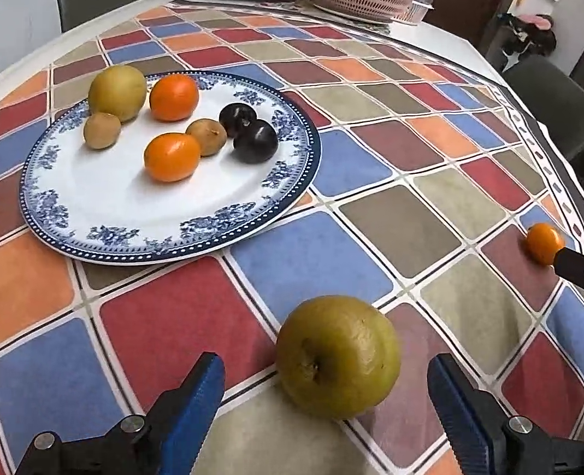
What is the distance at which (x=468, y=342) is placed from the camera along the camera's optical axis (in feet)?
0.54

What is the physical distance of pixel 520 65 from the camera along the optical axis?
626 mm

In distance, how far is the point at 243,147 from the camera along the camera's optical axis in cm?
21.3

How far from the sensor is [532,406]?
14.1 centimetres

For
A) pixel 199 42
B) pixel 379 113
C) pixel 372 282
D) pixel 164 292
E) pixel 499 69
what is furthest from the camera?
pixel 499 69

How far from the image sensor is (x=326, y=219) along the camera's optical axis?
0.671 feet

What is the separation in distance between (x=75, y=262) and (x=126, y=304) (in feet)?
0.14

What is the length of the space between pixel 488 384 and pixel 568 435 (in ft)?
0.26

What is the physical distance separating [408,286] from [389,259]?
20 mm

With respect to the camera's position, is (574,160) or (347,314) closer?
(347,314)

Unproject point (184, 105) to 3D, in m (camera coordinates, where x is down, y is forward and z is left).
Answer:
(-0.101, 0.234, 0.083)

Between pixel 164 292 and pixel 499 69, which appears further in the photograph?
pixel 499 69

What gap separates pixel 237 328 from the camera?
0.15 metres

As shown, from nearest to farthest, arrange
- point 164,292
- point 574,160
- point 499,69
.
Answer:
1. point 164,292
2. point 574,160
3. point 499,69

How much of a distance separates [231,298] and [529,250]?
0.23m

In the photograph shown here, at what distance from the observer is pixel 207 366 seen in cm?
10.2

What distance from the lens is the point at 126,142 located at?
0.22 metres

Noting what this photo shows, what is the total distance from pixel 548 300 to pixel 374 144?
19.1 centimetres

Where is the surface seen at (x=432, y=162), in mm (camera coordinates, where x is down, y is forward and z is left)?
(-69, 275, -123)

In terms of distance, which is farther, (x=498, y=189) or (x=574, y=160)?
(x=574, y=160)

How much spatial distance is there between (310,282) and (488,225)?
0.16 metres

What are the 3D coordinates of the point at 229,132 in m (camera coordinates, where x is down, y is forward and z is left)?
(-0.076, 0.232, 0.046)

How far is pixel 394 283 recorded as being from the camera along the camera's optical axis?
0.18 meters
